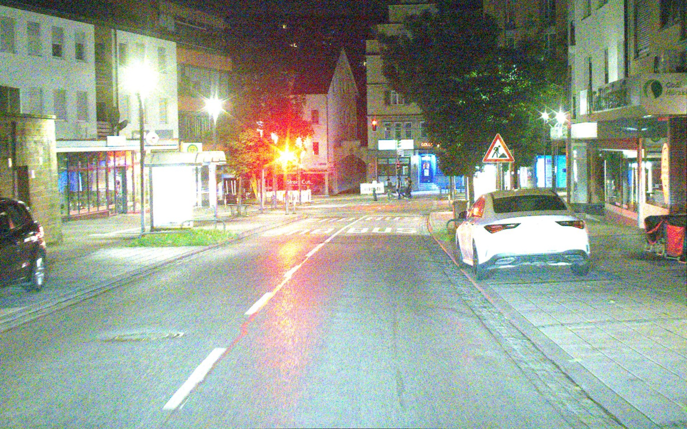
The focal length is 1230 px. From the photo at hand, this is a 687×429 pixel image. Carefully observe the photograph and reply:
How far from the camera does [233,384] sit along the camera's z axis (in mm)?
9665

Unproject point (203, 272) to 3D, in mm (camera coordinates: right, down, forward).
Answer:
(-2694, 1214, 23915)

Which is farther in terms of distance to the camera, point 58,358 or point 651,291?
point 651,291

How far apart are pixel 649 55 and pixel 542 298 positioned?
1825cm

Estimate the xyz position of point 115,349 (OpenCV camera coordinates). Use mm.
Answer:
(-2208, 1353, 11979)

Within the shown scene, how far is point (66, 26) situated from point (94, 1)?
12.7 meters

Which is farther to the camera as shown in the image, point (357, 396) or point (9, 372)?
point (9, 372)

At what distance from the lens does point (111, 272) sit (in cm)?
2350

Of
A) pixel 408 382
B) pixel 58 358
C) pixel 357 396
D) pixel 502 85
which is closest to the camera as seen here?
pixel 357 396

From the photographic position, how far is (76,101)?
58.8m

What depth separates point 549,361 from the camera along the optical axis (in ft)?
37.7

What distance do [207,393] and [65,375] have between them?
1.58 metres

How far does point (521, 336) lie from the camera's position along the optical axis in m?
13.3

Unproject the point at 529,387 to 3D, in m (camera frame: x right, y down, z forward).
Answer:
(1.53, 1.44, 9.96)

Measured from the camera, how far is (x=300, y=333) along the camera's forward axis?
525 inches

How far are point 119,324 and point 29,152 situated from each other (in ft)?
58.6

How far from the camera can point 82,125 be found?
59347 millimetres

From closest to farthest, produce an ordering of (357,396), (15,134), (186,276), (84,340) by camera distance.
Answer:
1. (357,396)
2. (84,340)
3. (186,276)
4. (15,134)

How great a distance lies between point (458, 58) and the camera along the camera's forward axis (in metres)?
33.7

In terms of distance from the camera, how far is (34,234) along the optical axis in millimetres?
17846

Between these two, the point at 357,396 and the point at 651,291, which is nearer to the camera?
the point at 357,396

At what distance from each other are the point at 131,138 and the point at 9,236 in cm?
4959

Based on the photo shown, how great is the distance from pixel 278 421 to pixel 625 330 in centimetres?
607
